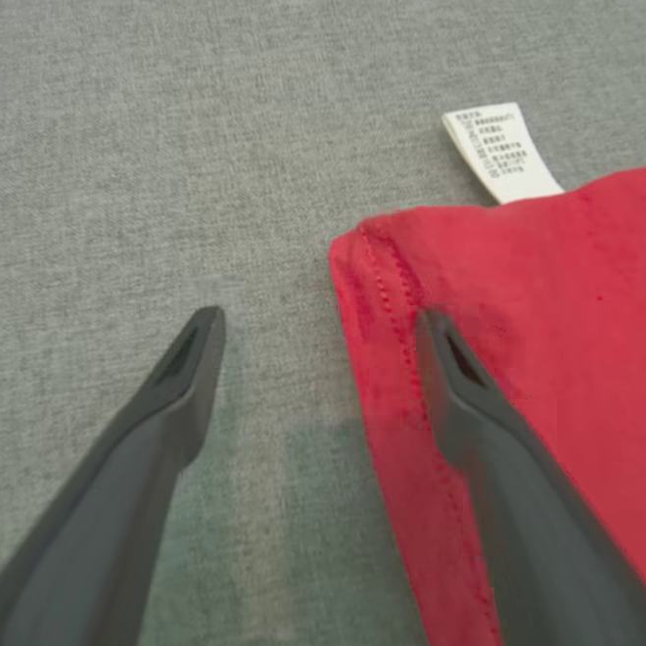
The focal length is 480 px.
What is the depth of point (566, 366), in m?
0.114
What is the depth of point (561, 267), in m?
0.122
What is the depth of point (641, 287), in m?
0.122
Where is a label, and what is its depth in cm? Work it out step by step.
Pixel: (486, 128)
Opposite edges: (477, 108), (525, 198)
Size in pixels = √((525 - 477)² + (198 - 108)²) = 102 px
Physical size ≈ 3.0 cm
Depth = focal length × physical size / size in pixels = 480 × 3.0 / 102 = 14.1 cm
